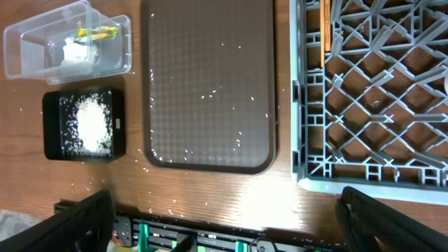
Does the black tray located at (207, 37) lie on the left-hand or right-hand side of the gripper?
left
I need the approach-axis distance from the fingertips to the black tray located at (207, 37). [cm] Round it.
42cm
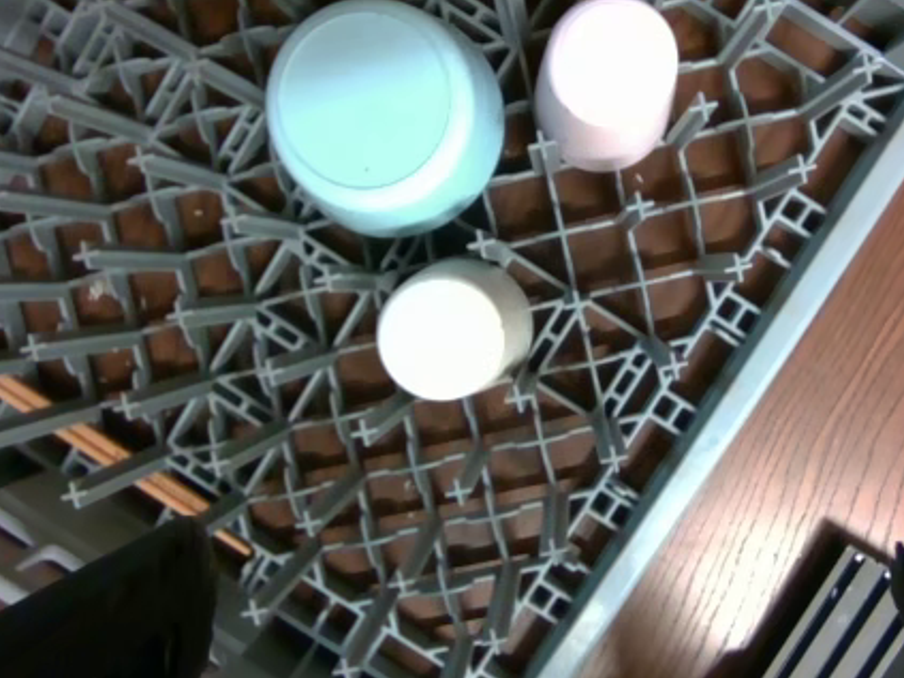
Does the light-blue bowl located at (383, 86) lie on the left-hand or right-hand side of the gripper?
left
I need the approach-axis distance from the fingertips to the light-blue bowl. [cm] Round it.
26cm
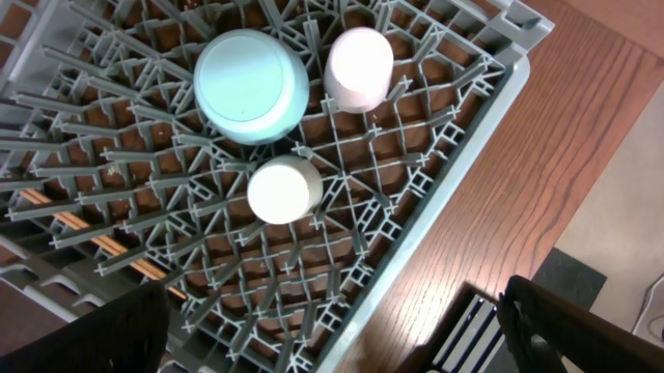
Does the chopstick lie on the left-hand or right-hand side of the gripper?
left
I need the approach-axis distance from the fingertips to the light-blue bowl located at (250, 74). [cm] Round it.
26cm
